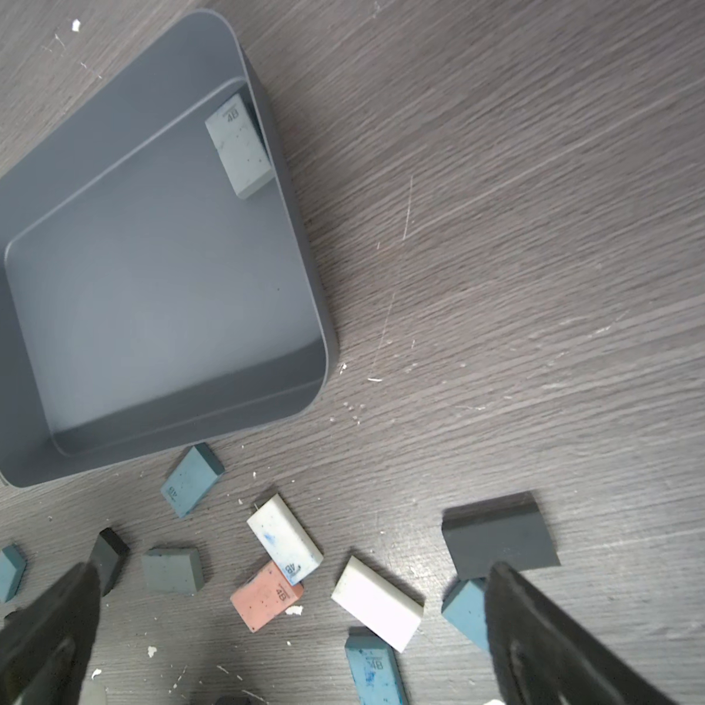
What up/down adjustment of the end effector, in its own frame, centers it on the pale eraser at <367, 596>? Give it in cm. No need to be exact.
12 down
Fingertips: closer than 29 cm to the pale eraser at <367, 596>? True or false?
True.
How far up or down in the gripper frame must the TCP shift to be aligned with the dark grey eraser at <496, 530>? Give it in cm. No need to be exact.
6 down
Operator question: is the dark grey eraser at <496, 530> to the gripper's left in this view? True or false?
False.
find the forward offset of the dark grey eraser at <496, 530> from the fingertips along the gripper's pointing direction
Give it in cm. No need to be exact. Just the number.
7
